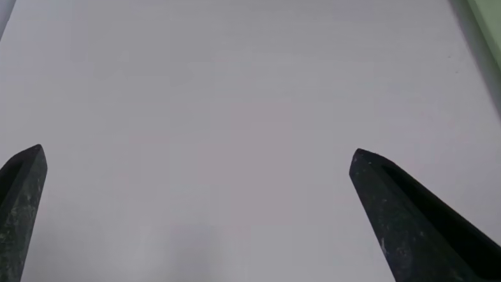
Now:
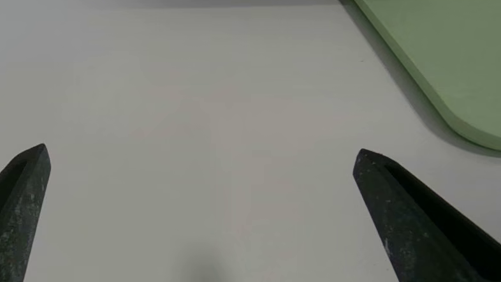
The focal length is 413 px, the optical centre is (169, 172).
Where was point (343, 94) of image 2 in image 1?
[424, 105]
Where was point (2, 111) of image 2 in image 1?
[95, 140]
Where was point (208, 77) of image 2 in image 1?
[282, 88]
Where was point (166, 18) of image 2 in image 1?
[237, 7]
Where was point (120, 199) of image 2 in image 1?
[206, 236]
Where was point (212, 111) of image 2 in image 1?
[286, 133]
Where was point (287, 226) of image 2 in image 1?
[355, 267]
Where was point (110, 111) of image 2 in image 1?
[190, 136]
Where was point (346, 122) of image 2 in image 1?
[423, 142]
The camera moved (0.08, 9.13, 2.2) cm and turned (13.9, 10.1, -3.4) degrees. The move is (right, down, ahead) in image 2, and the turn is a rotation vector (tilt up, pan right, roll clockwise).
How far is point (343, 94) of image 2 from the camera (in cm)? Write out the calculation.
In image 1: (424, 105)
Lens distortion: small
Without the rotation = (424, 105) rotated by (-13.9, -10.1, 3.4) degrees = (332, 219)
Parallax in y = 219 − 94 = 125 px
Pixels from centre = 219 − 172 = 47 px
Depth = (focal length × move down − pixels from centre × move ahead) / parallax = (413 × 9.13 − 47 × 2.2) / 125 = (3770.69 − 103.4) / 125 = 3667.29 / 125 = 29.3 cm
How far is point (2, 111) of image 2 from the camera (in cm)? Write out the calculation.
In image 1: (95, 140)
Lens distortion: small
Without the rotation = (95, 140) rotated by (-13.9, -10.1, 3.4) degrees = (14, 235)
Parallax in y = 235 − 111 = 124 px
Pixels from centre = 235 − 172 = 63 px
Depth = (focal length × move down − pixels from centre × move ahead) / parallax = (413 × 9.13 − 63 × 2.2) / 124 = (3770.69 − 138.6) / 124 = 3632.09 / 124 = 29.3 cm
